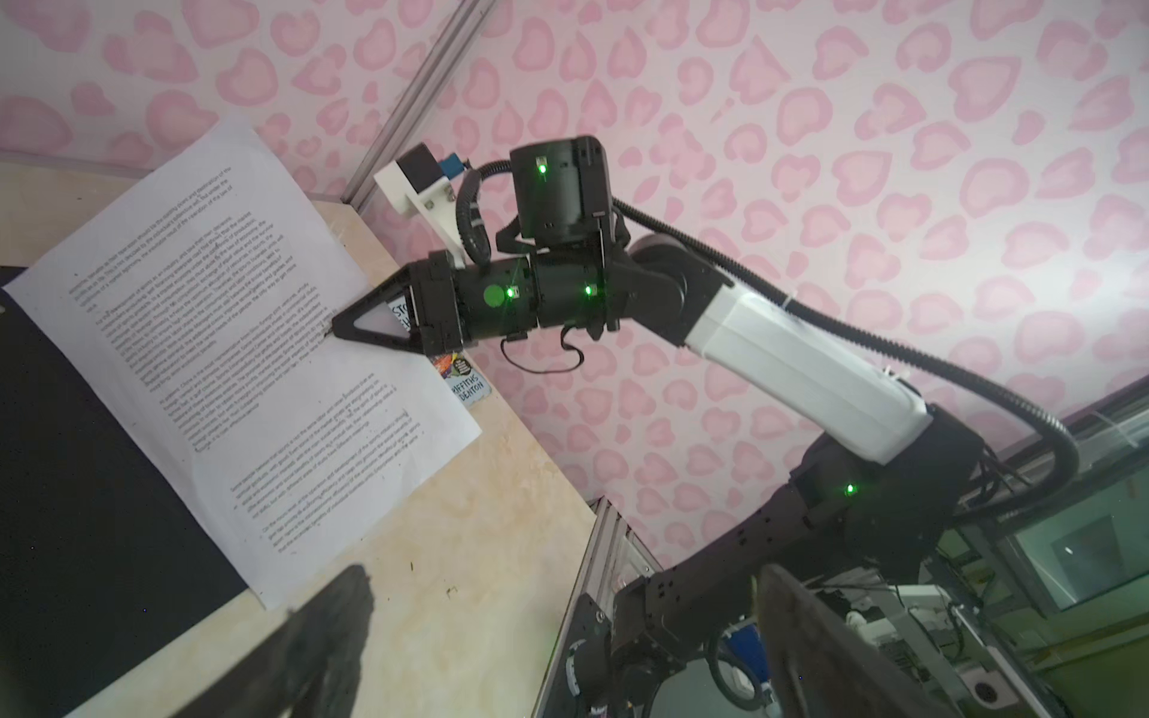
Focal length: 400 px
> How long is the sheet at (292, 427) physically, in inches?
11.4 in
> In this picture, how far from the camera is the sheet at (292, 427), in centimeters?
30.4 cm
